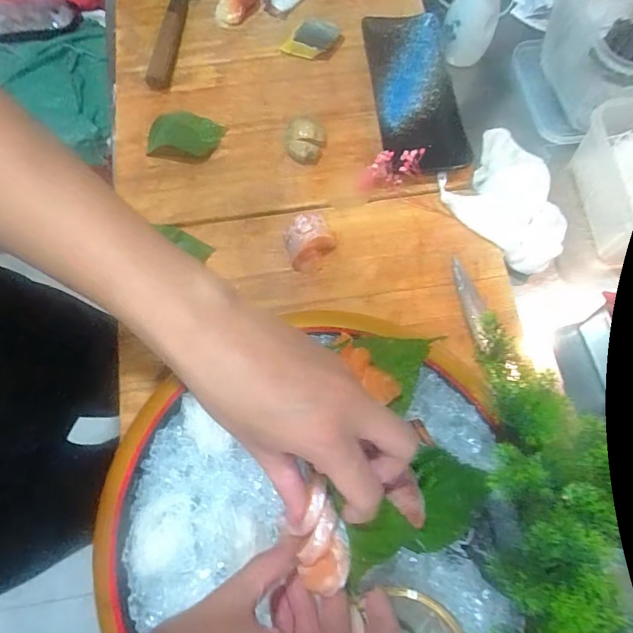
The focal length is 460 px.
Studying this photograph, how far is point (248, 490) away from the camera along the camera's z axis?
13.00 inches

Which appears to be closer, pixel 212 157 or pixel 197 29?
pixel 212 157

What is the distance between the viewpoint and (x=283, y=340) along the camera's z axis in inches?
9.68

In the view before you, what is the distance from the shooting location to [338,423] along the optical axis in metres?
0.22

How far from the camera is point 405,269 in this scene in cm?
45.2

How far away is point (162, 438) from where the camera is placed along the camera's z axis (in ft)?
1.14

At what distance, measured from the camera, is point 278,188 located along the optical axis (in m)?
0.48

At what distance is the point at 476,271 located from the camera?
451 mm

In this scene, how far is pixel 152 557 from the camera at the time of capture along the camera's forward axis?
0.30 metres

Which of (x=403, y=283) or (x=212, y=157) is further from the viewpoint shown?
(x=212, y=157)

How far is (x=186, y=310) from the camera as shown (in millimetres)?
243

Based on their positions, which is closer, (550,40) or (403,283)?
(403,283)

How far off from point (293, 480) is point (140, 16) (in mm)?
587

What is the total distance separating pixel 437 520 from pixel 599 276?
36.5 cm

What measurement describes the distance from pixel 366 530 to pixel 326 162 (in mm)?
362

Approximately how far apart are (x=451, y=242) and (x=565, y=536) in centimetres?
29.0

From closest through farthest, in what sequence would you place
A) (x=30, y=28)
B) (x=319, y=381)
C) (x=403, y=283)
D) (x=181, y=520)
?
1. (x=319, y=381)
2. (x=181, y=520)
3. (x=403, y=283)
4. (x=30, y=28)

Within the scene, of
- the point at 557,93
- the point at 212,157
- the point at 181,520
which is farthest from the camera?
the point at 557,93

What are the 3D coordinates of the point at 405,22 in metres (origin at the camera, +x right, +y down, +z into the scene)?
(0.103, -0.343, 0.535)

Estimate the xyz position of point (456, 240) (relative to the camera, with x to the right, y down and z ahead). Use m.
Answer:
(0.141, -0.077, 0.463)

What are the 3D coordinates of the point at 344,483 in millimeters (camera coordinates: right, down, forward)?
(14, 85, 234)

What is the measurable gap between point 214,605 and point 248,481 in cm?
10.3

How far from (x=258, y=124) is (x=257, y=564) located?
1.435ft
